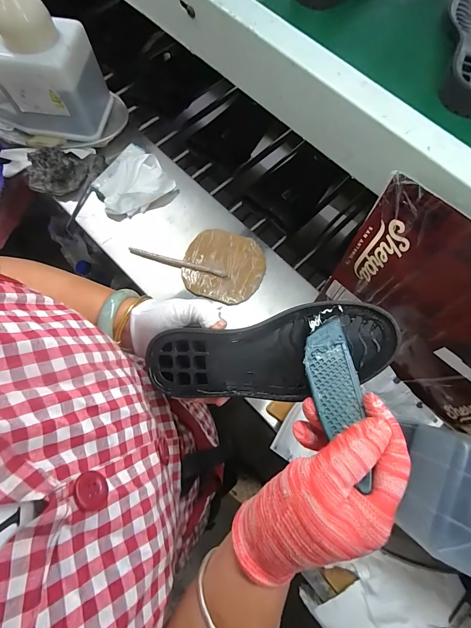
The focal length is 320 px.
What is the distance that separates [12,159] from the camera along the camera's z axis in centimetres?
68.2

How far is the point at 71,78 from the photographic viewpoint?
556mm

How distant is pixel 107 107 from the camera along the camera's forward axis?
0.694 meters

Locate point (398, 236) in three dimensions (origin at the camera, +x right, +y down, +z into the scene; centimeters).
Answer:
(18.3, -8.8, 33.9)

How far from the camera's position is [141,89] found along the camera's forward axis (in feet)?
2.524

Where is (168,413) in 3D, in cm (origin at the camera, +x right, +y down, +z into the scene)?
(-6.9, 10.3, 34.7)

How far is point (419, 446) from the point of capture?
429 mm

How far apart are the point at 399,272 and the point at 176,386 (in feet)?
0.934

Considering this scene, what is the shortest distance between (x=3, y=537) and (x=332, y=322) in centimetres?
24.7

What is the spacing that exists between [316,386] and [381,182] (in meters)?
0.253

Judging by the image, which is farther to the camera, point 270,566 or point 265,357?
point 265,357

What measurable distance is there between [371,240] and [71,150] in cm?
65.2

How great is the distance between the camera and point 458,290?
32.4 centimetres

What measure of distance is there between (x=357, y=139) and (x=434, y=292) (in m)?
0.192

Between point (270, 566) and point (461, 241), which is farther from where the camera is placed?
point (461, 241)

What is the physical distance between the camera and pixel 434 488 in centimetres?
36.7

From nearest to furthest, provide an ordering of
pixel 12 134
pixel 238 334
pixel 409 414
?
pixel 238 334 < pixel 409 414 < pixel 12 134

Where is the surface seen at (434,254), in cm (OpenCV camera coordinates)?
(21.3, -6.5, 32.2)

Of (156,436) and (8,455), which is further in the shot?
(156,436)

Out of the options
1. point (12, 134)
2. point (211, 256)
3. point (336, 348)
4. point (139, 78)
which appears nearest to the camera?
point (336, 348)

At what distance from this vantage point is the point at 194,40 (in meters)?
0.405

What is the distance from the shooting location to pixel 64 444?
0.220 meters

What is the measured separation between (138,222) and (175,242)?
0.100 m
